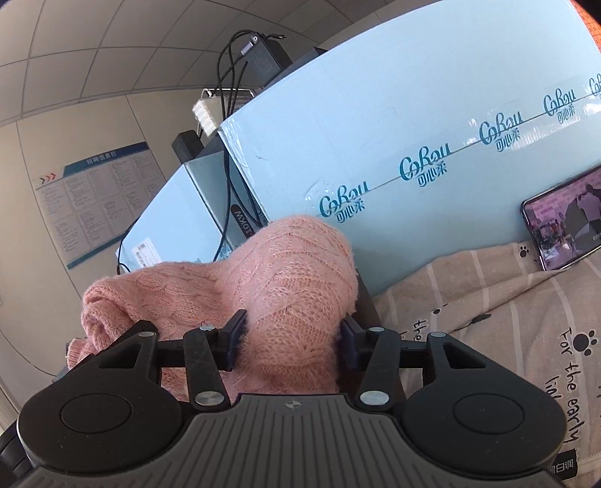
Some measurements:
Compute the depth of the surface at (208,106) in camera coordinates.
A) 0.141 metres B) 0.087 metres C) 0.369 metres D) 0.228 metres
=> C
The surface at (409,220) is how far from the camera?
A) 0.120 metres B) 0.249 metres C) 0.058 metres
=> B
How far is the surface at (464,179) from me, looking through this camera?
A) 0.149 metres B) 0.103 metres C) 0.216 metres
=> C
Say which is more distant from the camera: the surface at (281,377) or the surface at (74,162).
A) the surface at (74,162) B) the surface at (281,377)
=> A
